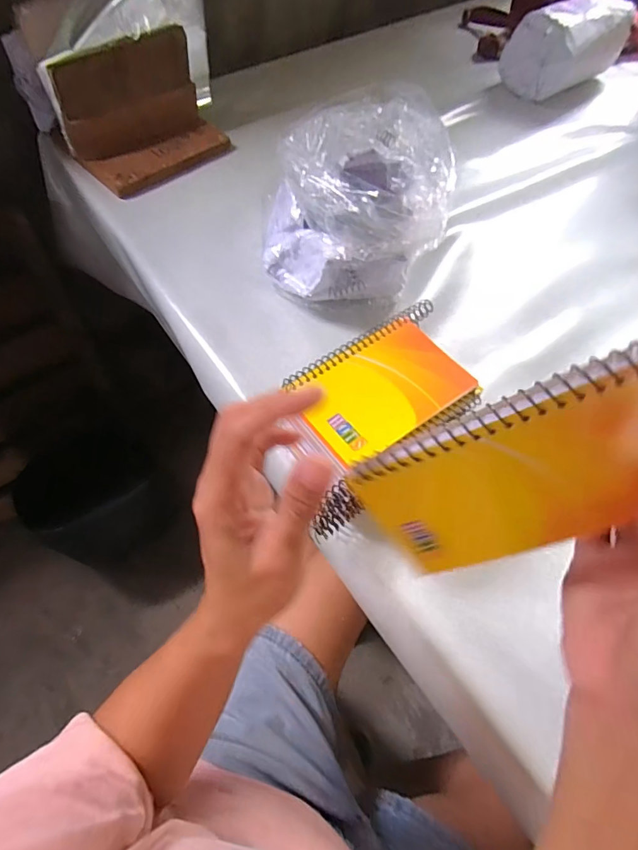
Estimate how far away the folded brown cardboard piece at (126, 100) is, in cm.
62.0
